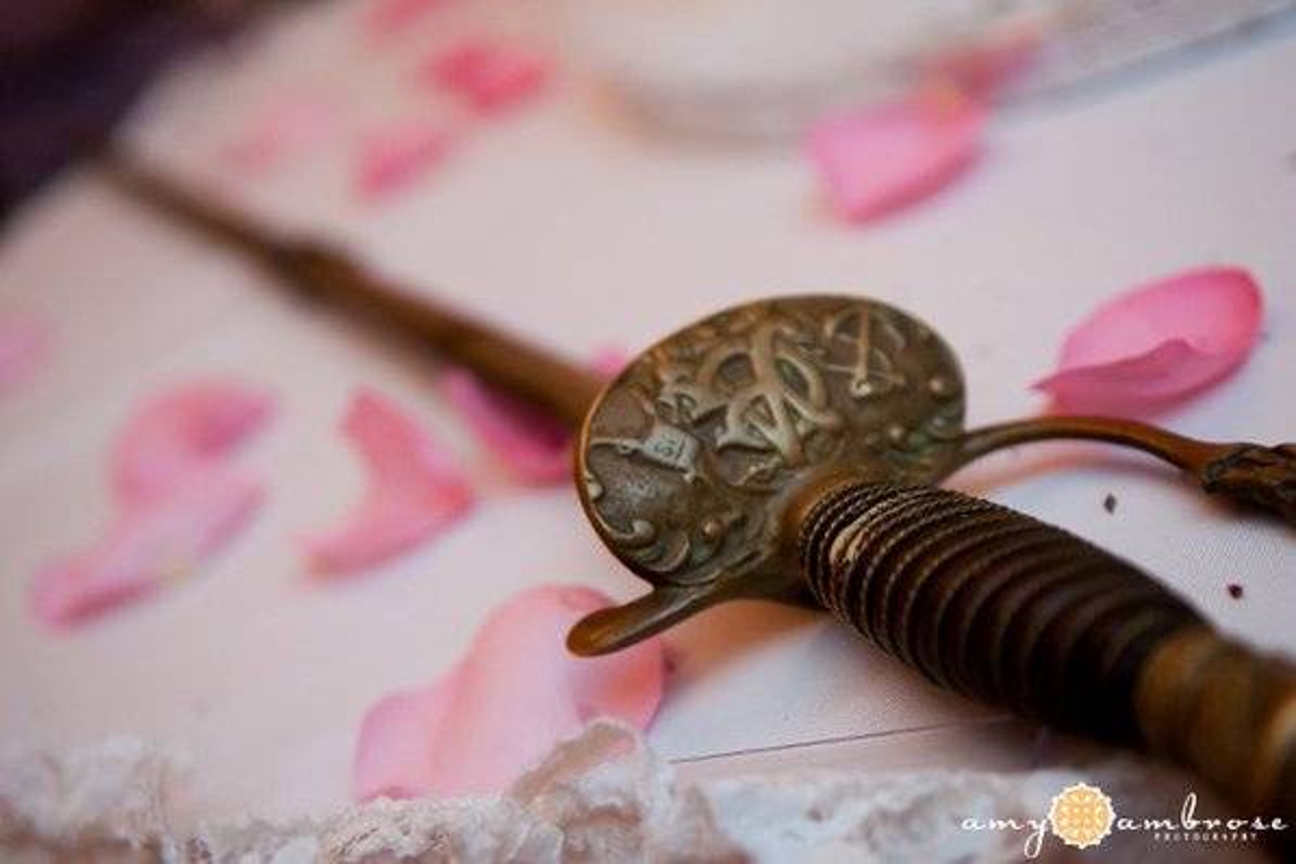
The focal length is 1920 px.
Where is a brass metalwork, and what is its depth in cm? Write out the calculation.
Pixel: (797, 433)
Edges: (582, 472), (1292, 446)
Span in pixels = √((1292 − 582)² + (472 − 446)²) = 710 px
True span ≈ 13.2 cm
Depth = focal length × true span ÷ span in pixels = 1920 × 13.2 ÷ 710 = 35.7 cm
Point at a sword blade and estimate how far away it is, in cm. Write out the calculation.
Pixel: (372, 298)
Edges: (107, 168), (589, 402)
Span in pixels = √((589 − 107)² + (402 − 168)²) = 536 px
True span ≈ 15.0 cm
Depth = focal length × true span ÷ span in pixels = 1920 × 15.0 ÷ 536 = 53.7 cm
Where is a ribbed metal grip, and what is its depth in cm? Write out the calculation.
Pixel: (988, 602)
Edges: (806, 524), (1140, 663)
Span in pixels = √((1140 − 806)² + (663 − 524)²) = 362 px
True span ≈ 5.9 cm
Depth = focal length × true span ÷ span in pixels = 1920 × 5.9 ÷ 362 = 31.3 cm
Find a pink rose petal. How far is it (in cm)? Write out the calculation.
Pixel: (504, 702)
Edges: (354, 776), (658, 639)
Span in pixels = √((658 − 354)² + (776 − 639)²) = 333 px
True span ≈ 6.5 cm
Depth = focal length × true span ÷ span in pixels = 1920 × 6.5 ÷ 333 = 37.5 cm
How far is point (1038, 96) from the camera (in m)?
0.501
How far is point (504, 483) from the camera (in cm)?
45.3
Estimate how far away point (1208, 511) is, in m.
0.347
